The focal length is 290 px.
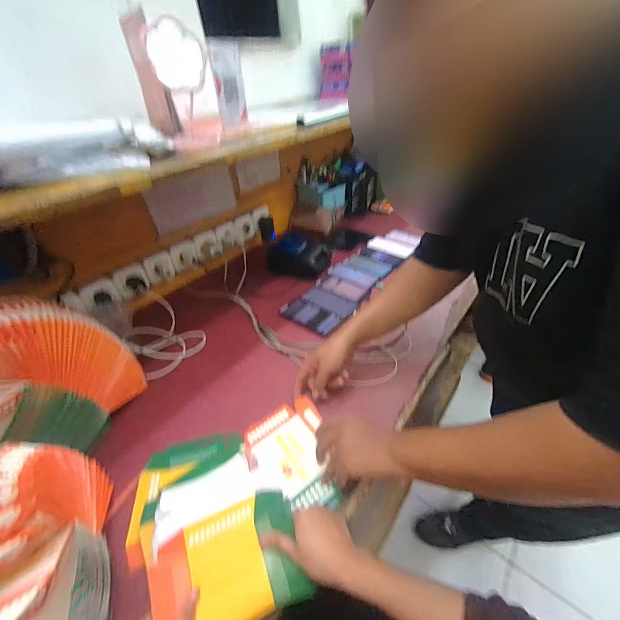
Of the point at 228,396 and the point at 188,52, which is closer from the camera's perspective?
the point at 188,52

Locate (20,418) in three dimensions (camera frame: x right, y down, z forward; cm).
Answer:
(-41.3, 15.5, 41.9)

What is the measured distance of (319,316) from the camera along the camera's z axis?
0.794m

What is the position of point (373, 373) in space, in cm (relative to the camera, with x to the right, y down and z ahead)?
(13.6, 13.6, 62.3)

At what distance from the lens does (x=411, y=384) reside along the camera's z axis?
601mm

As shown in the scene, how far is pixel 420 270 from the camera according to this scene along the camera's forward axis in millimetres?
588

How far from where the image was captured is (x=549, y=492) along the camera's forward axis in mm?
266

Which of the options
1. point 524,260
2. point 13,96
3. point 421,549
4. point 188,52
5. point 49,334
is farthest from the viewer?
point 421,549

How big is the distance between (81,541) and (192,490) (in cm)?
14.1

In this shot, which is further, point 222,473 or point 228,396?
point 228,396

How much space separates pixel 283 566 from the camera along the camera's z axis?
0.371 meters

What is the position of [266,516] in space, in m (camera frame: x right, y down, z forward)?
(-0.060, 0.286, 0.406)

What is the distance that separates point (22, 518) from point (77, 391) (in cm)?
25.3

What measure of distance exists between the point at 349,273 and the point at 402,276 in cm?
36.5

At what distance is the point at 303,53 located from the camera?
112.5cm

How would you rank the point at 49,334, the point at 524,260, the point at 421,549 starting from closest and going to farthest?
the point at 524,260, the point at 49,334, the point at 421,549

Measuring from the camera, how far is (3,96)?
1.956ft

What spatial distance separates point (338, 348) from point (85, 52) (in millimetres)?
860

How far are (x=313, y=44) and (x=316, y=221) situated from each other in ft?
2.136

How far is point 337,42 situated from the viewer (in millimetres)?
1056

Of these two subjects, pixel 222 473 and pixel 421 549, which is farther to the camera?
pixel 421 549

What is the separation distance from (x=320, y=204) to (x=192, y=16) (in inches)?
26.07

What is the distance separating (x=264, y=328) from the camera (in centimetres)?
77.2
